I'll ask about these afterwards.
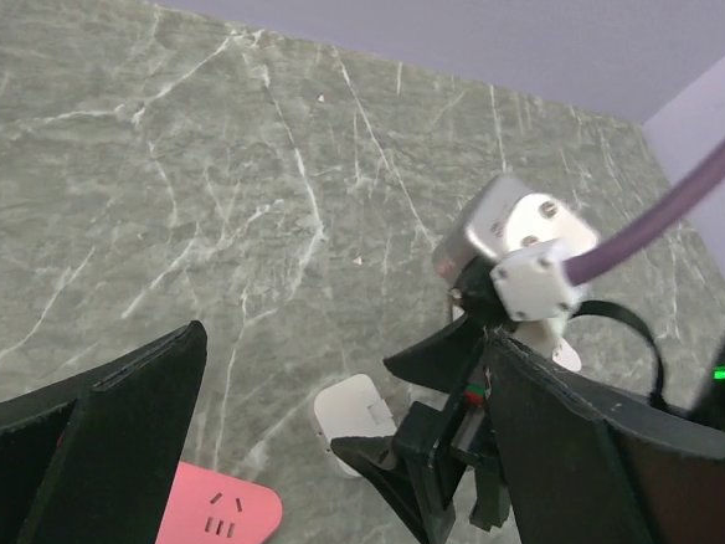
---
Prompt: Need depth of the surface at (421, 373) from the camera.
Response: 29.5 cm.

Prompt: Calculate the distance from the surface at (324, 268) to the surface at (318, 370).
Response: 9.1 cm.

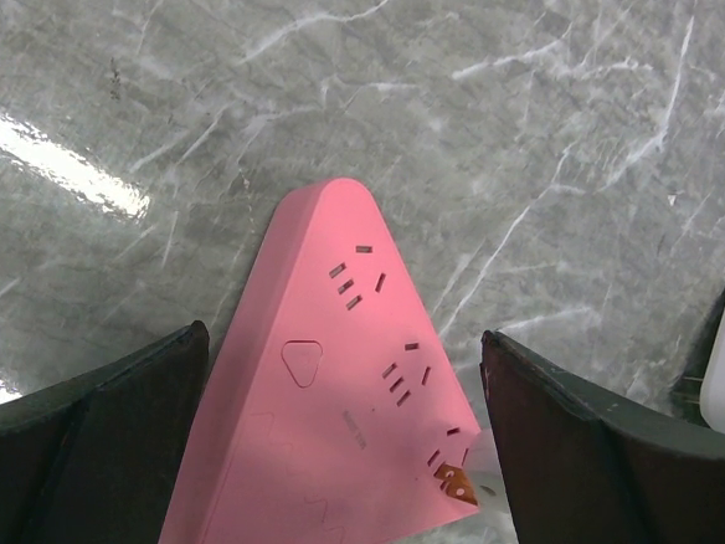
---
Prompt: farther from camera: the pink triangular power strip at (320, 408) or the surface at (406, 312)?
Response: The surface at (406, 312).

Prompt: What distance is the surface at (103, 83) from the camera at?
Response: 15.9 cm.

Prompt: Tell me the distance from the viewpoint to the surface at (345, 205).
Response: 16.7 cm.

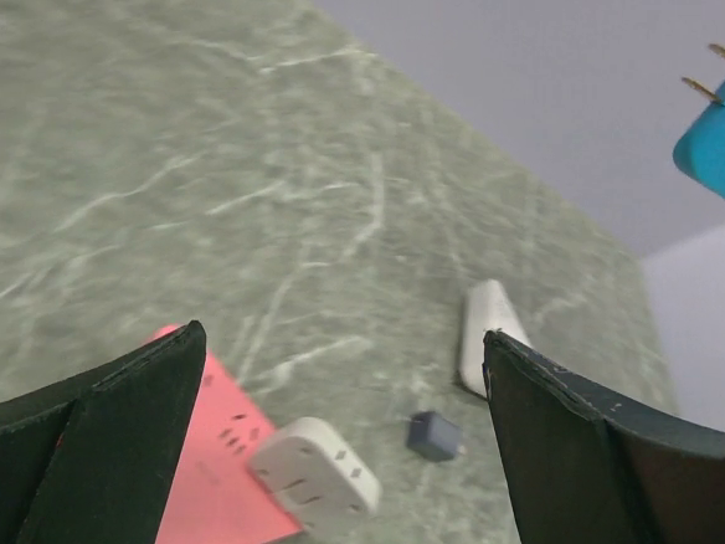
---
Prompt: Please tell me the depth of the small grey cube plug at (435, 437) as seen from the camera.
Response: 37.8 cm.

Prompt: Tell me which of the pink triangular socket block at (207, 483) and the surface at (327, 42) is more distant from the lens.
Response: The surface at (327, 42).

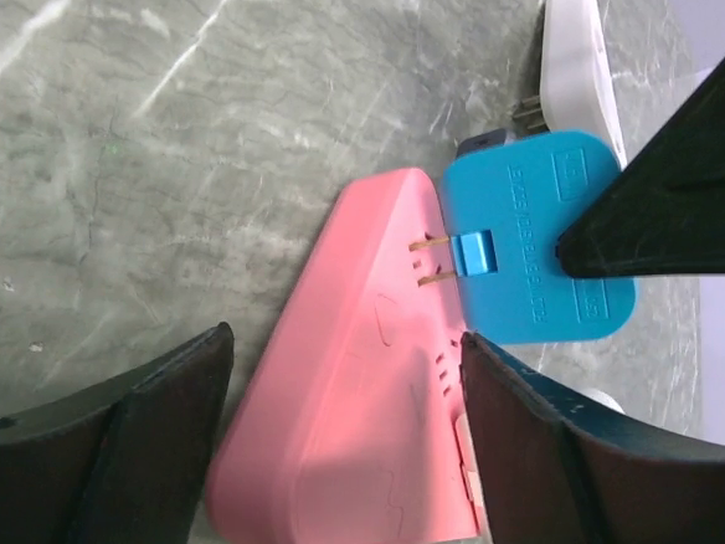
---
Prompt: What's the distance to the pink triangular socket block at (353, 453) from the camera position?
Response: 12.6 cm.

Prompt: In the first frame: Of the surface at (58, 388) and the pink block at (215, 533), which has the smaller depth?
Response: The surface at (58, 388).

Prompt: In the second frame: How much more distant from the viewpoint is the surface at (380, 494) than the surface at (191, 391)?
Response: 2.9 cm.

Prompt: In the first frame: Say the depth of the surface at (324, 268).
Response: 41.7 cm.

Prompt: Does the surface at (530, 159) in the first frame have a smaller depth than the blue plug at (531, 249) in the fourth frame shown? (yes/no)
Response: No.

